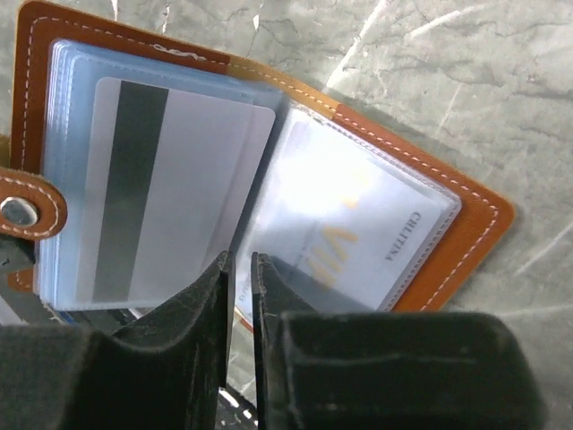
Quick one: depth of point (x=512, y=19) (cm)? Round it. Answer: 10
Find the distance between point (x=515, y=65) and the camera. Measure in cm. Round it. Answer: 10
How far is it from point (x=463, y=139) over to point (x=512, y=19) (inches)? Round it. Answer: 1
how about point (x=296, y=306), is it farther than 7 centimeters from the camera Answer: Yes.
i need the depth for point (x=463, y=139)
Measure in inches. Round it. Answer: 4
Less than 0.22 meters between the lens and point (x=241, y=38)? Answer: Yes.
